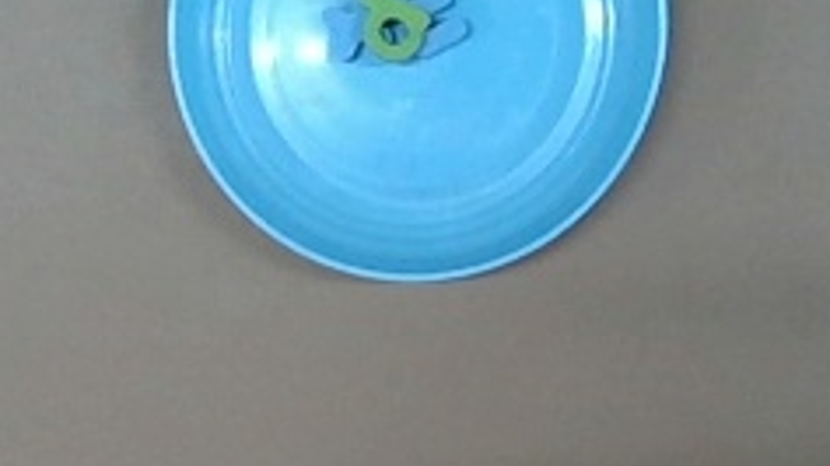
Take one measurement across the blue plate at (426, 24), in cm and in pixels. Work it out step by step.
True size ~ 19.9 cm
Endpoints: (169, 24), (667, 24)
Apparent size = 667 - 169 = 498 px
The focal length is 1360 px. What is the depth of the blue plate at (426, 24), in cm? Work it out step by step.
Distance from the camera = focal length * true size / apparent size = 1360 * 19.9 / 498 = 54.3 cm
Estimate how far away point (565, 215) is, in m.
0.555
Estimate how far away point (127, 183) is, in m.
0.583
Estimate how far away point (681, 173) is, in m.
0.570
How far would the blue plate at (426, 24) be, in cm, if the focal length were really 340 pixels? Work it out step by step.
Distance from the camera = focal length * true size / apparent size = 340 * 19.9 / 498 = 13.6 cm
